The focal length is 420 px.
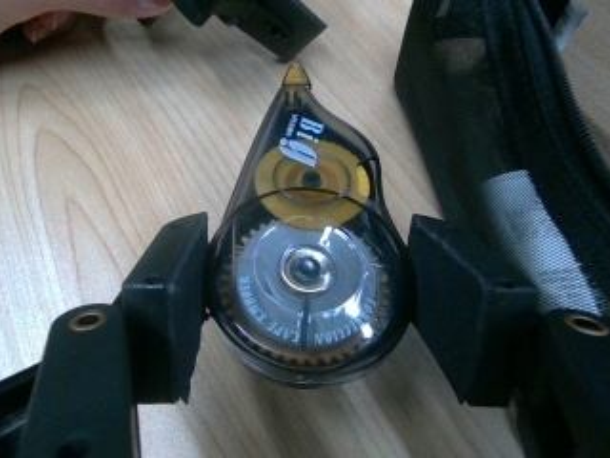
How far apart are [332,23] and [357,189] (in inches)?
6.18

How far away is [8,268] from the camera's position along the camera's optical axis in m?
0.140

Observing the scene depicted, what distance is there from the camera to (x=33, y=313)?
0.134m

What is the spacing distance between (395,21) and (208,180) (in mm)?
141

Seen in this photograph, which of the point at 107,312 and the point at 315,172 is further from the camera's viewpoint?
the point at 315,172

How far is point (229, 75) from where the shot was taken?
0.195 m

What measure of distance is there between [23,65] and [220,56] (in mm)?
93

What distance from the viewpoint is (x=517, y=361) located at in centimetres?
7.6

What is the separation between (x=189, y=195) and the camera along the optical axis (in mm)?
162

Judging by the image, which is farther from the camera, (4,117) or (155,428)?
(4,117)

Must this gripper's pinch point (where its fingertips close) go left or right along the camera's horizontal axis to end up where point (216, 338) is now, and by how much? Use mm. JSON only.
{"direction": "left", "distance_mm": 28}

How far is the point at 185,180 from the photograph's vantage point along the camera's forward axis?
0.543 feet

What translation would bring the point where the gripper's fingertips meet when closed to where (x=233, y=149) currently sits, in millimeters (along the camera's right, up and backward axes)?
(-29, 40, -63)

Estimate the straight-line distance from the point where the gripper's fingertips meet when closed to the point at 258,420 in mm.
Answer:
58

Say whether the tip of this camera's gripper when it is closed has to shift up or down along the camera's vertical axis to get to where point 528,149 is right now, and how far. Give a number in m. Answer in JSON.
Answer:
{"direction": "up", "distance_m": 0.024}

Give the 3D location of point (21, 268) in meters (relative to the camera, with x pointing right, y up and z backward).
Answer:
(-0.102, -0.014, -0.140)

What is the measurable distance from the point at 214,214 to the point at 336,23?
0.429 ft

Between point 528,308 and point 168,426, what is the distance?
0.106m

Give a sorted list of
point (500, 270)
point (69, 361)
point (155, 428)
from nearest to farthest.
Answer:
point (69, 361) → point (500, 270) → point (155, 428)

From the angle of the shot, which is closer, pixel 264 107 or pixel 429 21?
pixel 429 21

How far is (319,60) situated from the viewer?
8.15 inches

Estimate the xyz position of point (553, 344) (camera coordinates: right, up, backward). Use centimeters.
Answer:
(3.7, -1.8, -6.6)

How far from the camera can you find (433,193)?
0.585 ft

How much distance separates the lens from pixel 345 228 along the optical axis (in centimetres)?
9.3

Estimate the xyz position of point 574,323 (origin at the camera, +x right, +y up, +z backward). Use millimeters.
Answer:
(43, -15, -70)

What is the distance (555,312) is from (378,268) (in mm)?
32

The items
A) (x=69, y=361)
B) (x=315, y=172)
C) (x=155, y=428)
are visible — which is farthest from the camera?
(x=155, y=428)
